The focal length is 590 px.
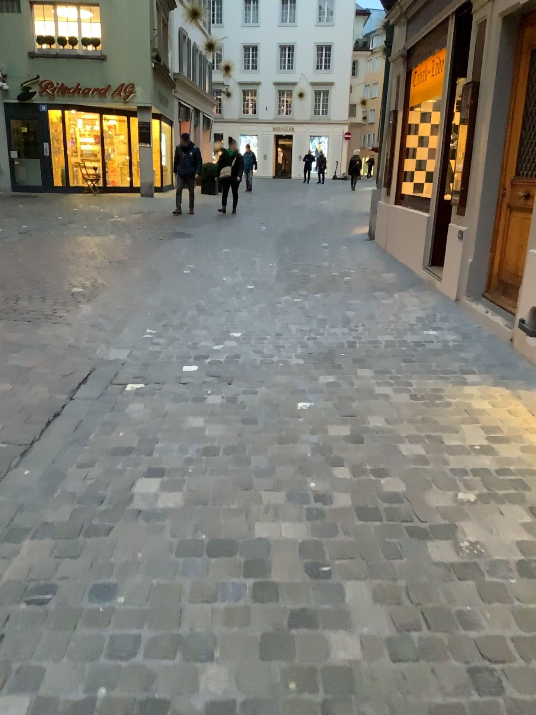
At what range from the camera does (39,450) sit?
2.69m

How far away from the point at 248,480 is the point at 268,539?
41cm

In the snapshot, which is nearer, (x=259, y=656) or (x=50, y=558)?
(x=259, y=656)

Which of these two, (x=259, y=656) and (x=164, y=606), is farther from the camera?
(x=164, y=606)

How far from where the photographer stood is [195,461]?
8.54 feet

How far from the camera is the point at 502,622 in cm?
169

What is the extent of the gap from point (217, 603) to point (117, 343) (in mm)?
2669

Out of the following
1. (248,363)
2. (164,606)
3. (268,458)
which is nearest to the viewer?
(164,606)

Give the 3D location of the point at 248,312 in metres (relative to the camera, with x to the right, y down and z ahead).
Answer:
(-0.15, -0.30, 4.88)

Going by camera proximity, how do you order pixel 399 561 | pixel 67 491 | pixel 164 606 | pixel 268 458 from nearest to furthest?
pixel 164 606, pixel 399 561, pixel 67 491, pixel 268 458

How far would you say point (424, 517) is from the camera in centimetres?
217

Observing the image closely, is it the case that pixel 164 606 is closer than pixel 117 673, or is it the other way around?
pixel 117 673

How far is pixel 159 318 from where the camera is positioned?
4.72 m

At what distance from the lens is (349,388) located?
3.38 meters

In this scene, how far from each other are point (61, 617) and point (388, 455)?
148 centimetres

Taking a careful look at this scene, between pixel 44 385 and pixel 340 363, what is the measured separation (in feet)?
5.84

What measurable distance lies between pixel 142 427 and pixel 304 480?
0.92 m

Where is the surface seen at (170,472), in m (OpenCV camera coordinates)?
(-0.41, 0.52, 2.51)

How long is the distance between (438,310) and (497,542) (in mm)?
3105

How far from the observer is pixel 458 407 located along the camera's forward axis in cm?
308

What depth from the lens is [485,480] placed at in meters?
2.40

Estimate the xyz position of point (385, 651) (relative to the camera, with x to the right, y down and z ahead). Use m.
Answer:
(0.32, 0.81, 1.59)

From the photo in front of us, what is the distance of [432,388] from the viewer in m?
3.35
